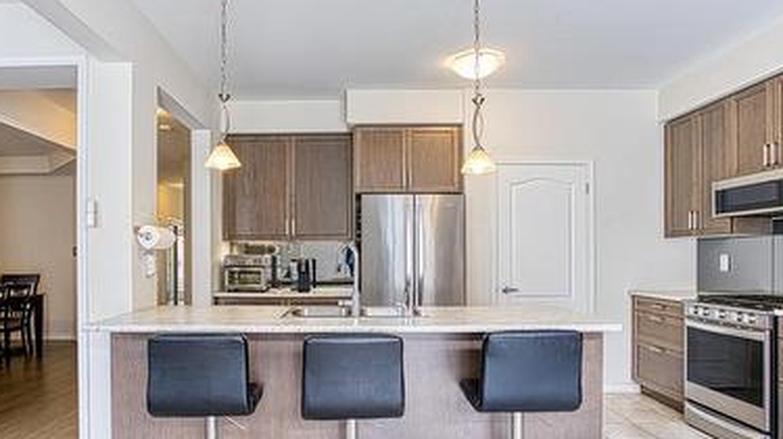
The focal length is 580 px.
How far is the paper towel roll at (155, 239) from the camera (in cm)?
329.0
